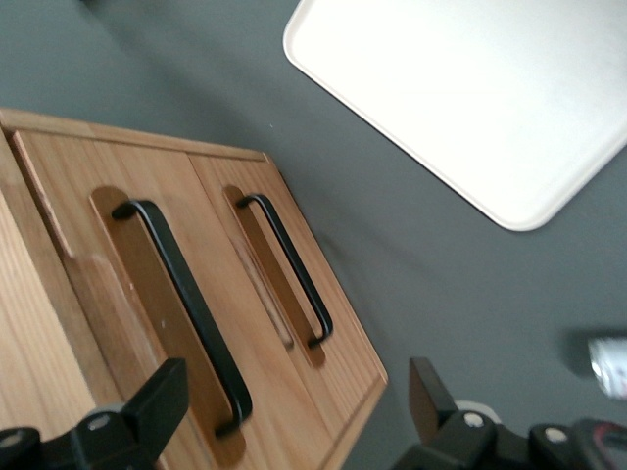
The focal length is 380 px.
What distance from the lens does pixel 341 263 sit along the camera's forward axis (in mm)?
501

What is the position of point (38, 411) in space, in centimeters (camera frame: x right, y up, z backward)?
(-16.1, -10.2, -21.5)

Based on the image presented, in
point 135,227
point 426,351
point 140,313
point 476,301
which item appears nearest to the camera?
point 140,313

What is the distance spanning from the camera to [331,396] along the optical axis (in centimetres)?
37.0

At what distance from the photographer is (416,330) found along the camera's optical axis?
1.541 feet

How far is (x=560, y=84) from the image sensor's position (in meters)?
0.376

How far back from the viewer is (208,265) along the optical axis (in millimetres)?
316

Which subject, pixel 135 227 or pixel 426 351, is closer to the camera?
pixel 135 227

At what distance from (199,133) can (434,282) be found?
39.9cm

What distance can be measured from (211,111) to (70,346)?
16.96 inches

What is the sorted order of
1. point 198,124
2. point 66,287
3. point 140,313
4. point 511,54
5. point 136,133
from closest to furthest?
point 66,287 < point 140,313 < point 136,133 < point 511,54 < point 198,124

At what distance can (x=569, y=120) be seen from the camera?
1.237 feet

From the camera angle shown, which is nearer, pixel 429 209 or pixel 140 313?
pixel 140 313

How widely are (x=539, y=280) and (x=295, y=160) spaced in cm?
32.7

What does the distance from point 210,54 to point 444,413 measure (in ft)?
1.874

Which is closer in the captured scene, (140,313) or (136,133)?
(140,313)

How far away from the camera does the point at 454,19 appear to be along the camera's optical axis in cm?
40.8

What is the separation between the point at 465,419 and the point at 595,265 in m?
0.380

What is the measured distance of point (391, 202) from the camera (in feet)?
1.522

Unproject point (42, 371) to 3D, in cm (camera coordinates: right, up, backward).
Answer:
(-15.6, -7.7, -21.1)

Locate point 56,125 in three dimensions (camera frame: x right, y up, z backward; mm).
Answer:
(-183, 77, -262)

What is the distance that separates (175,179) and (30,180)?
11.7 cm

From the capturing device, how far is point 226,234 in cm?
35.9
